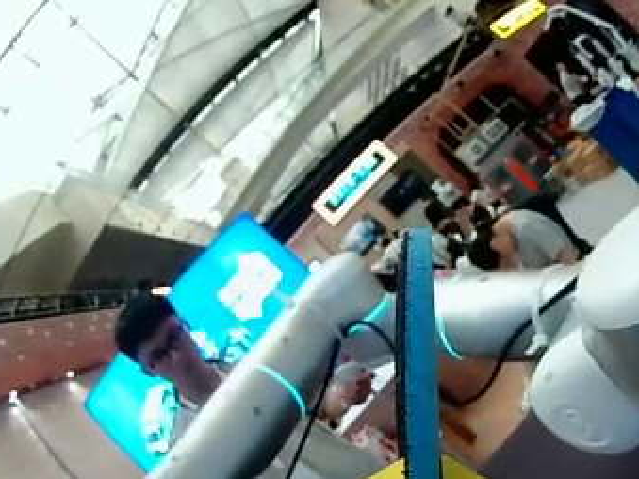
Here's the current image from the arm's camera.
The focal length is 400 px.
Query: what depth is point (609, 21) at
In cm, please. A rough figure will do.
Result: 450 cm
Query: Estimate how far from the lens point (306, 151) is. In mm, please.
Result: 7127 mm
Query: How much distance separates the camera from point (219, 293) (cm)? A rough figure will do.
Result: 150 cm
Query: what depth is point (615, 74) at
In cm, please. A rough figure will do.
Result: 391 cm
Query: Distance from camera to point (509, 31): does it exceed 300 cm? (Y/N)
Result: Y
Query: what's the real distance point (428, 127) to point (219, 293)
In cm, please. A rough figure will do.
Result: 621 cm
